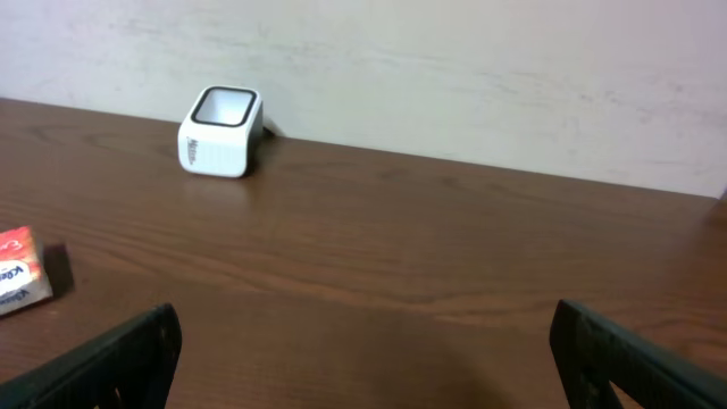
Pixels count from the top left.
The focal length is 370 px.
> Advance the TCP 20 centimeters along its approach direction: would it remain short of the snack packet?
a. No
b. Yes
a
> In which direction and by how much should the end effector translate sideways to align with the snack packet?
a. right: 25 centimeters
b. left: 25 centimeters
b
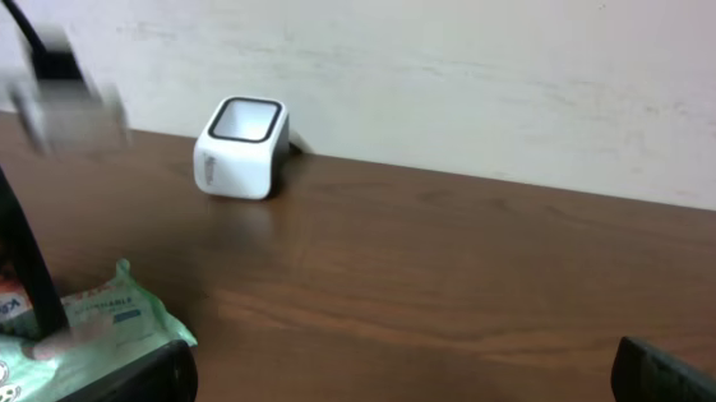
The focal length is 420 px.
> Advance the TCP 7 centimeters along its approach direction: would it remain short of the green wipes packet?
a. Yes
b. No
a
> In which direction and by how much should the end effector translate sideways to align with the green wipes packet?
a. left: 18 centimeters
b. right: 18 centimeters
a
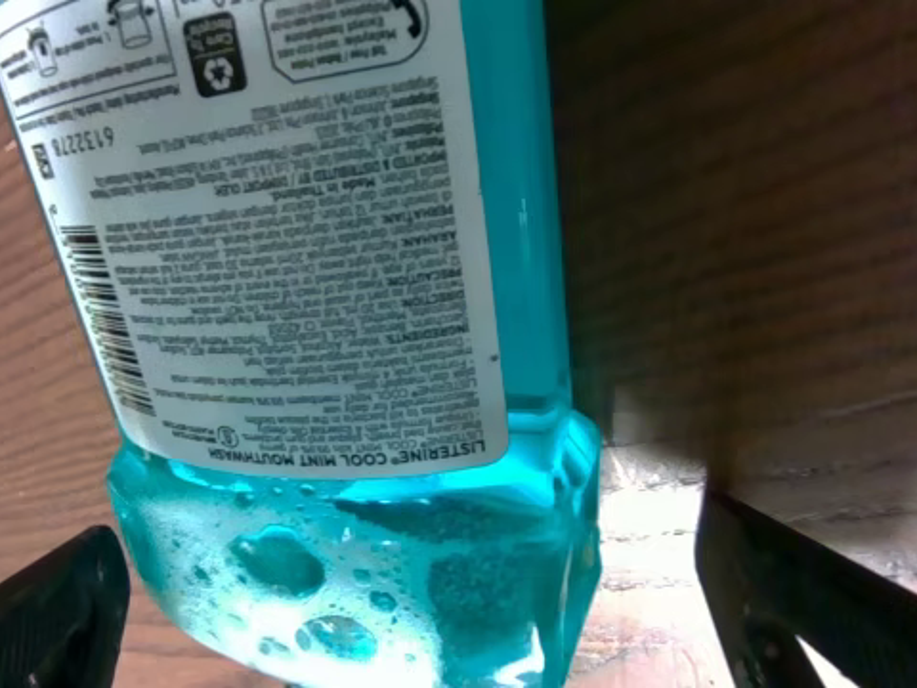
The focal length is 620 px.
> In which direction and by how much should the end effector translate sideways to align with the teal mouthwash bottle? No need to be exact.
Left: 1 centimeter.
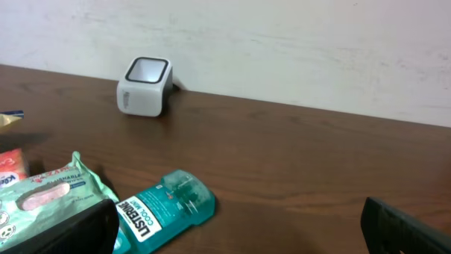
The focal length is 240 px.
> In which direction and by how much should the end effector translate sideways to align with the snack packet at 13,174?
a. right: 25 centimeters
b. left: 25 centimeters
b
